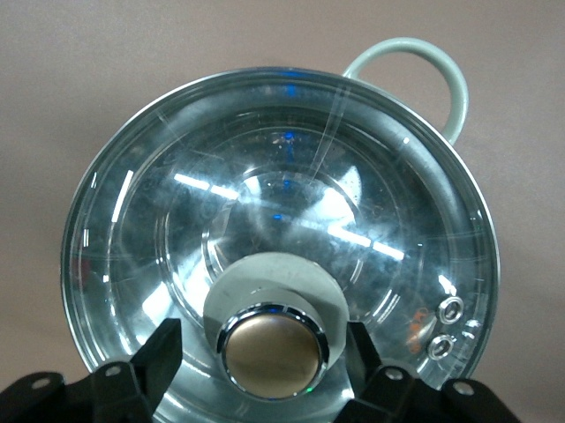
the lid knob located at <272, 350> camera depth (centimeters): 13.3
